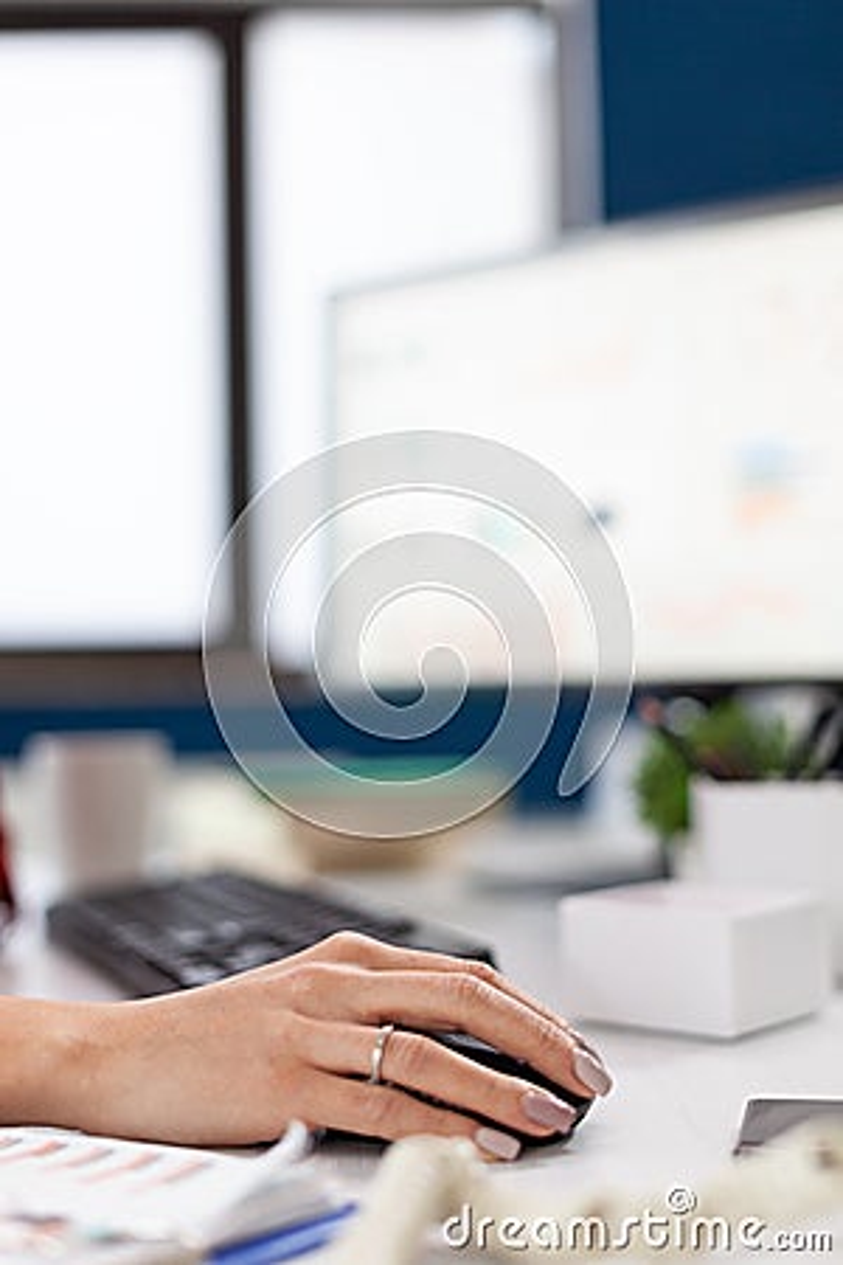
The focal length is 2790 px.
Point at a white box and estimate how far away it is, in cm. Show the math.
Location: (692, 957)
Endpoints: (563, 954), (827, 959)
Span in pixels = √((827 - 563)² + (959 - 954)²) = 264 px
Physical span ≈ 12.2 cm
Distance = focal length × physical span / span in pixels = 2790 × 12.2 / 264 = 128.9 cm
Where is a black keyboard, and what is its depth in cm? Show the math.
Location: (223, 929)
Endpoints: (49, 929), (481, 945)
Span in pixels = √((481 - 49)² + (945 - 929)²) = 432 px
Physical span ≈ 22.2 cm
Distance = focal length × physical span / span in pixels = 2790 × 22.2 / 432 = 143.4 cm
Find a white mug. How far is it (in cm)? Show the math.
Location: (96, 805)
Endpoints: (91, 889), (99, 735)
Span in pixels = √((99 - 91)² + (889 - 735)²) = 154 px
Physical span ≈ 10.6 cm
Distance = focal length × physical span / span in pixels = 2790 × 10.6 / 154 = 192.0 cm
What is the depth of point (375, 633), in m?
1.789
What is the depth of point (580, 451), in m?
1.698
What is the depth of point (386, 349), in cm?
185.1
